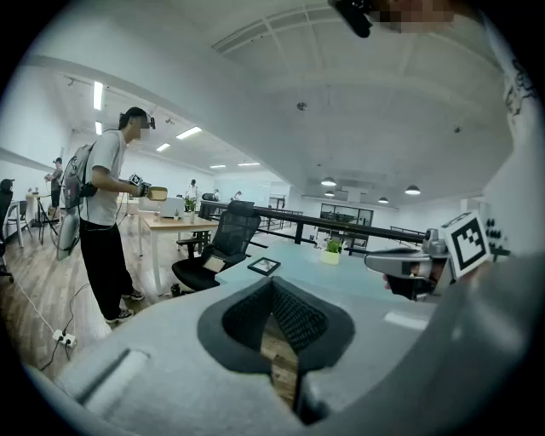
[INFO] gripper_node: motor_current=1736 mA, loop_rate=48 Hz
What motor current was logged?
1736 mA

What's the camera's distance to the black office chair at pixel x=223, y=243? In m, please. Just the number.
1.25

Need to know if pixel x=351, y=163 is further from the camera than pixel x=204, y=274. True or false?
true

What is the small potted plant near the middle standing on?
The small potted plant is on a pale blue-green table.

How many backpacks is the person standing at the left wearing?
The person is wearing one backpack.

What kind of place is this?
It is a bright, open office-like room with a wood-look floor.

